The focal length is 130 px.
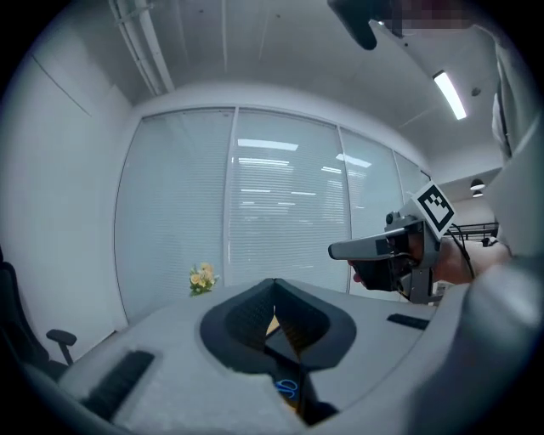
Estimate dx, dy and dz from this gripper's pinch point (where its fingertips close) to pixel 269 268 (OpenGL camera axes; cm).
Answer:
(-2.4, -33.2, -80.5)

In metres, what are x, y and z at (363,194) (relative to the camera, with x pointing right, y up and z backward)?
(0.929, 0.219, -1.137)

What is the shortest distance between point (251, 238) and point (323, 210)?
2.075 feet

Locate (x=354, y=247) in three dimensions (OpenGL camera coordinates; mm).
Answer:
(106, -40, -145)

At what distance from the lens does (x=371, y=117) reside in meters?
1.32

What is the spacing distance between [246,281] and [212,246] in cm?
36.0

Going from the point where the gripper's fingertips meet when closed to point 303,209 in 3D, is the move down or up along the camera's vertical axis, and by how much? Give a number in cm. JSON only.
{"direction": "up", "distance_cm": 10.9}

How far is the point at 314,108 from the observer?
44.56 inches

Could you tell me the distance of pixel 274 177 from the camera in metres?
0.98

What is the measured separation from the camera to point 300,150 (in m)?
1.05

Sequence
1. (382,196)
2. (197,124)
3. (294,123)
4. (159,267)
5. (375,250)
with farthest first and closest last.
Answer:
(382,196) > (294,123) > (197,124) > (159,267) > (375,250)

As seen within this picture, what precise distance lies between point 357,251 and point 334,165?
1202 millimetres

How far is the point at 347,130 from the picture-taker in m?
1.19

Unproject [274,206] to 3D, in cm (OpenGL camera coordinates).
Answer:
(2.2, 7.3, -96.6)

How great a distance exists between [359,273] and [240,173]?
3.150 feet

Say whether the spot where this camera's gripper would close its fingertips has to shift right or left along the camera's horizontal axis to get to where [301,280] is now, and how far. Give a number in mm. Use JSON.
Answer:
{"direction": "right", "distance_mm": 224}

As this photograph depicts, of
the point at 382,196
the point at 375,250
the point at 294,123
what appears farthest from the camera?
the point at 382,196

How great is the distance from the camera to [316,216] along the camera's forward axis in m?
1.02

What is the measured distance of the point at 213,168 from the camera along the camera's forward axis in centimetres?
91.2

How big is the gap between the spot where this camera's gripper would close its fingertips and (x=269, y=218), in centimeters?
84.1

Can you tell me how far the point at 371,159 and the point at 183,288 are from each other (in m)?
2.25

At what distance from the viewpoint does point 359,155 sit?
3.898 ft

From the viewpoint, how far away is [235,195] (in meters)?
0.92

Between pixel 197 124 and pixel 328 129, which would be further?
pixel 328 129

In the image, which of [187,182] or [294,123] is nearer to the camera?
[187,182]

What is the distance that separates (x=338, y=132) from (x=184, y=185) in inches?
61.83
